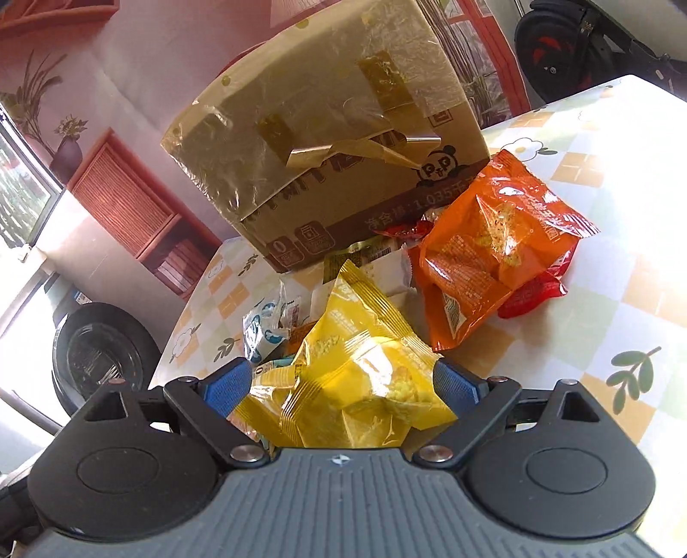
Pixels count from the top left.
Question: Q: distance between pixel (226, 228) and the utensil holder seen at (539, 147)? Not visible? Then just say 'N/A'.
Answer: N/A

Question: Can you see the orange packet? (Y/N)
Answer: Y

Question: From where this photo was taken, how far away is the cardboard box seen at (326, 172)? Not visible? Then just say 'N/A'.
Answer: I'd say 0.299 m.

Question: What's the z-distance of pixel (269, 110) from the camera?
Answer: Estimated at 0.255 m.

